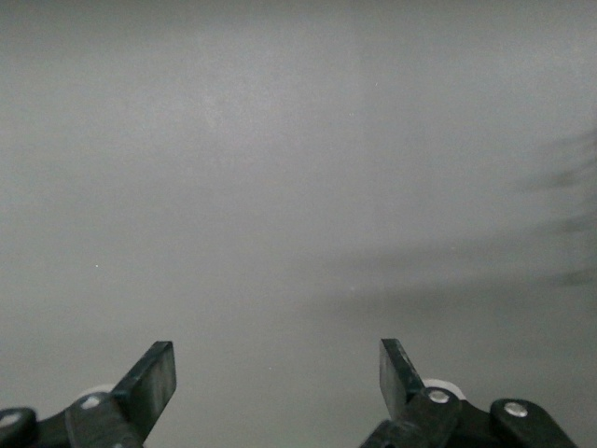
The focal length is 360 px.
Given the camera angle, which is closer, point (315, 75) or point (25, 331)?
point (315, 75)

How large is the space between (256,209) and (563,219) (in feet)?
1.454

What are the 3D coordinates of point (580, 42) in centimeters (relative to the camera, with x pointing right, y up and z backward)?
(36.8, 24.4, -47.4)

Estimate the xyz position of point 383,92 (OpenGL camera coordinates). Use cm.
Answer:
(11.3, 18.6, -49.5)

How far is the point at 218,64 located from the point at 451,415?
1.677ft

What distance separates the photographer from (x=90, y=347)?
1.902 ft

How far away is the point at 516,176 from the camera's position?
50.6cm

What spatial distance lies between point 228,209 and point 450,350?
1.314 ft

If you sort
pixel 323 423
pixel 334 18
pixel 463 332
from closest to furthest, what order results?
pixel 334 18, pixel 463 332, pixel 323 423

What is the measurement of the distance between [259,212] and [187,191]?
111mm

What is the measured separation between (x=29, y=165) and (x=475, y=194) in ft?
2.147

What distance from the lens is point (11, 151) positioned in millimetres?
530

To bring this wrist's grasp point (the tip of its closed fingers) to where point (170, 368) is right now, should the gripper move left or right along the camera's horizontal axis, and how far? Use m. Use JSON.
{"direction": "left", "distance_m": 0.044}

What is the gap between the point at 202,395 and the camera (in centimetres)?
58.6

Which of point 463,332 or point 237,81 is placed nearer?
point 237,81

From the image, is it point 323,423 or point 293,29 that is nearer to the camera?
point 293,29

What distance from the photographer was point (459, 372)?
0.559 m

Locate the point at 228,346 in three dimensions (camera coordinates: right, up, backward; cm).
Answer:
(-11.6, -18.7, -56.9)

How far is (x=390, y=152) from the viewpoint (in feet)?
1.667

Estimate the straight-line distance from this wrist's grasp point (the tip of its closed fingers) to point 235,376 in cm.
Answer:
45.9

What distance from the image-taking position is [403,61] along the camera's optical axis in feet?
1.598

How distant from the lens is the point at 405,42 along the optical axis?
483 mm

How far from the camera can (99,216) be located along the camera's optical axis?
21.33 inches

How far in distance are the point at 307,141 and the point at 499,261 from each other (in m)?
0.331

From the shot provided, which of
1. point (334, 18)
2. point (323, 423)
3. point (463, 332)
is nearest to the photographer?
point (334, 18)

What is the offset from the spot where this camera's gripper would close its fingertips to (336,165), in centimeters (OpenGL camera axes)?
(6.0, 15.1, -35.0)

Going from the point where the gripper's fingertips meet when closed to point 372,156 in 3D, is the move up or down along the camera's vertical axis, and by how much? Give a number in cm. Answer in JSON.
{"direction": "up", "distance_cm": 16.3}
